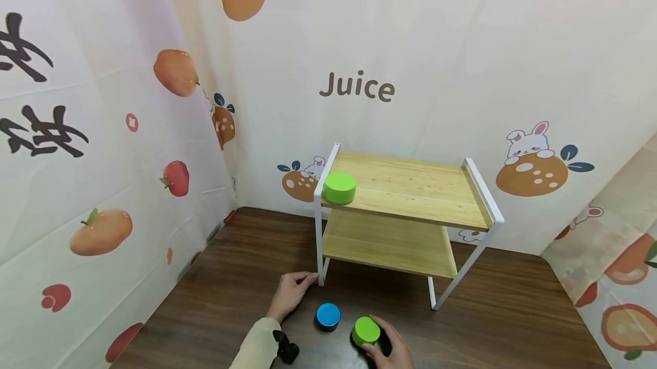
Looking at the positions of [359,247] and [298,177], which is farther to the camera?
[298,177]

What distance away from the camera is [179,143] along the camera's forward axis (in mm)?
548

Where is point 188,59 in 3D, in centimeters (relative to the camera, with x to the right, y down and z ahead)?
(-27.4, -27.2, 46.6)

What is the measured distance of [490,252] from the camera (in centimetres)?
73.1

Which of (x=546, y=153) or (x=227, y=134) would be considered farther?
(x=227, y=134)

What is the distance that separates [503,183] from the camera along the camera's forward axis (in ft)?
1.931

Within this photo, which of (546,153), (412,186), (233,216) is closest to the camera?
(412,186)

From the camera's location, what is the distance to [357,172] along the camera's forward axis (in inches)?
19.09

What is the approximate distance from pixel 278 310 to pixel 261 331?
0.183ft

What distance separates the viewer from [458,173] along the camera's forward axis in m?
0.499

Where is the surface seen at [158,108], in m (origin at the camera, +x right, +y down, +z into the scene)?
(-0.341, -0.171, 0.477)

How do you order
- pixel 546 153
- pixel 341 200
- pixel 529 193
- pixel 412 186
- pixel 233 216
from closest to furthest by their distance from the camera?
1. pixel 341 200
2. pixel 412 186
3. pixel 546 153
4. pixel 529 193
5. pixel 233 216

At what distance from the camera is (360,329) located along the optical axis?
493 mm

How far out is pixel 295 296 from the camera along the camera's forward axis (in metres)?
0.538

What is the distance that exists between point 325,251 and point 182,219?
38.5 cm

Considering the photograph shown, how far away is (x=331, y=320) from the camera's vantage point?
1.703ft

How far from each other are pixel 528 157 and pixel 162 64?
80.1cm

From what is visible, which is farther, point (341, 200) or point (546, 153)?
point (546, 153)

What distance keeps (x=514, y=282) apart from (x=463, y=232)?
0.178 m

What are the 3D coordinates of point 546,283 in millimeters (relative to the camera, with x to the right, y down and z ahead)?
(583, 292, 636)

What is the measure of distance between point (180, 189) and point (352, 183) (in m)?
0.447

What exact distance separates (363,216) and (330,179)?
254mm

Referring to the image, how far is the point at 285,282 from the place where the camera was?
1.829ft
